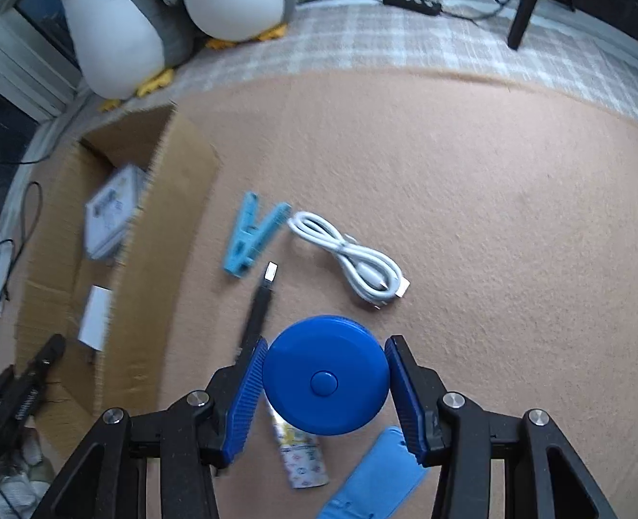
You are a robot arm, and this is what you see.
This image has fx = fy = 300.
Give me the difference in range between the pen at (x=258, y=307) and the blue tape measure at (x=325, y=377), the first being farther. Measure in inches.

2.8

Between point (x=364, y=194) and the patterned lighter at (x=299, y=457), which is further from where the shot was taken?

point (x=364, y=194)

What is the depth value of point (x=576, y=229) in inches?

5.6

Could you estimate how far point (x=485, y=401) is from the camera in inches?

5.3

